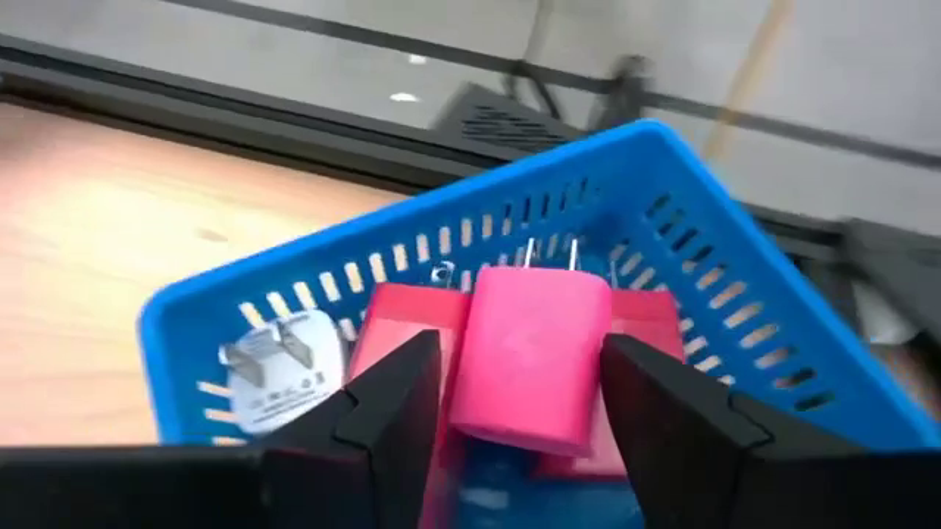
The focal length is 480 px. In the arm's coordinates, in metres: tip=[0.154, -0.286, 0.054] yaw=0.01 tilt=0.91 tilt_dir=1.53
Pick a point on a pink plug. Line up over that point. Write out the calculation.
Pink plug: at (528, 356)
Going straight down, the gripper lands at: (518, 348)
Error right in the picture ≈ -0.001 m
Error up in the picture ≈ -0.009 m
Picture right, in the arm's axes = (cos(yaw), sin(yaw)) = (cos(0.01), sin(0.01)) = (1.000, 0.010)
Picture up, in the arm's axes = (-sin(yaw), cos(yaw)) = (-0.010, 1.000)
Move = error right × picture right + error up × picture up = -0.001 × (1.000, 0.010) + (-0.009) × (-0.010, 1.000) = (-0.001, -0.009) m
New position = tip + move = (0.154, -0.286) + (-0.001, -0.009) = (0.153, -0.295) m
Distance to move = √((-0.001)² + (-0.009)²) = 0.009 m
Lined up to begin with (within 0.02 m)? 0.009 < 0.02, so yes
